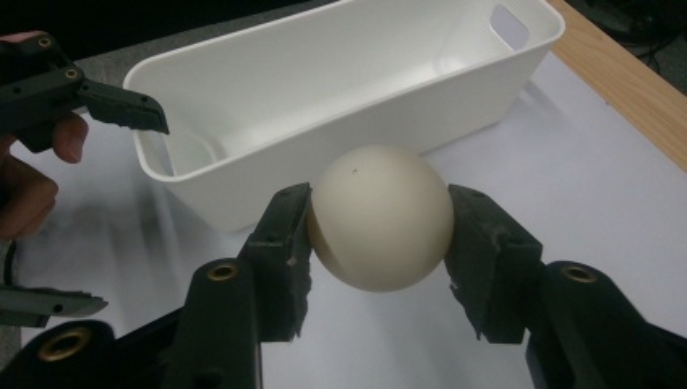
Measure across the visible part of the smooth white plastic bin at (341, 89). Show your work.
Physical size ≈ 26.4 cm
Edge pixels: (140, 159), (563, 33)
Size in pixels = sqrt((563 - 140)^2 + (159 - 33)^2) = 441 px
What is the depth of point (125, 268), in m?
0.26
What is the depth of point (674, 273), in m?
0.24
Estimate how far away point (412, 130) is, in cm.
24.8
